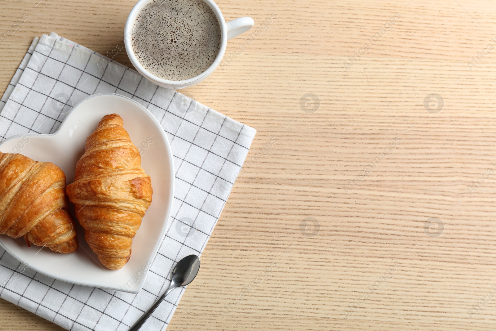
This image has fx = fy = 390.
### Quick check: width of the golden brown croissant at 110,191? (Unit: centimetres) Round it. Just the number.
8

### How long is the golden brown croissant at 110,191 in reality? (Unit: centimetres) Round it. Just the number.
14

